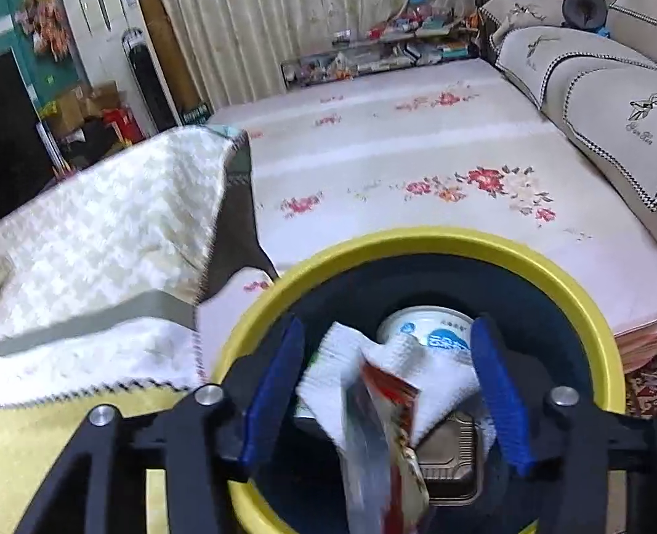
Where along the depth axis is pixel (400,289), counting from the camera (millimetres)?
285

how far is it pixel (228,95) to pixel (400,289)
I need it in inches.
109.3

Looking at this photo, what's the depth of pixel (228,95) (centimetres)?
259.4

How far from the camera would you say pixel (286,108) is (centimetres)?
202.7

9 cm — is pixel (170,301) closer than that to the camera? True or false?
False

